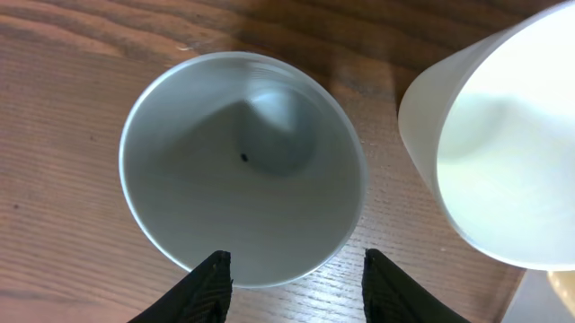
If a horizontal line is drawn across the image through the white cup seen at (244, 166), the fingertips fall below it.
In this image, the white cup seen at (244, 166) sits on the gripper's left.
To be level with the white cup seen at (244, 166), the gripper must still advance 77 millimeters.
